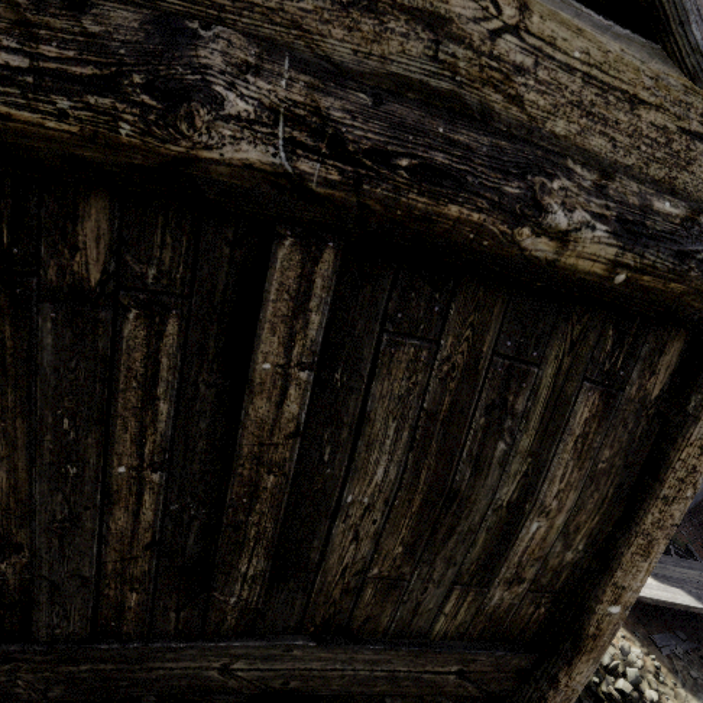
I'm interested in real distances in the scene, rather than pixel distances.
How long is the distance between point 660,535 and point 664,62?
2.14 m

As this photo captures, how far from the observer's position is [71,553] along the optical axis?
73.7 inches

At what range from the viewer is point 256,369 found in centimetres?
162

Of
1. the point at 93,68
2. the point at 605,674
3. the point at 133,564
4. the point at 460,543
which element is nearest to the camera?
the point at 93,68

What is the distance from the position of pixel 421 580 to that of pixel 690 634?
24.9 ft

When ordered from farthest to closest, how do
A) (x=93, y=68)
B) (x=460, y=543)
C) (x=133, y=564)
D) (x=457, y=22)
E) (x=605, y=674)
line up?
(x=605, y=674), (x=460, y=543), (x=133, y=564), (x=457, y=22), (x=93, y=68)

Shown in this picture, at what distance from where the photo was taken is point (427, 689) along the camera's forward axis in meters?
2.76

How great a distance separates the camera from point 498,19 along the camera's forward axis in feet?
4.67

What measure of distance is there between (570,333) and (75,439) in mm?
1973

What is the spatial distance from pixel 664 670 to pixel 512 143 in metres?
8.19

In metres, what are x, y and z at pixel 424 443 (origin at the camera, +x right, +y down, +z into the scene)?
(0.30, 0.39, 1.99)

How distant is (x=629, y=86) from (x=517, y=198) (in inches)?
22.4

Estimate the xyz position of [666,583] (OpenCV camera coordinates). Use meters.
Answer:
(4.84, 3.59, 7.50)

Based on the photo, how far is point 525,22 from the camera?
4.75 ft

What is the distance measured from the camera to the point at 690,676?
6.69 meters

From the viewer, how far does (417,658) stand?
261 cm

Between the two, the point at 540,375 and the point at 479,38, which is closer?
the point at 479,38

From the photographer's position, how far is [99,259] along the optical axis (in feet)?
4.73

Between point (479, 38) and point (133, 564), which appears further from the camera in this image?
point (133, 564)

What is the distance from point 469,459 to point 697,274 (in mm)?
1138

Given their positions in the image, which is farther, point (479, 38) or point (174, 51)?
point (479, 38)

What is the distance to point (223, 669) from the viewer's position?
234 centimetres

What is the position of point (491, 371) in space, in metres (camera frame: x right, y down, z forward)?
(0.57, 0.08, 1.93)
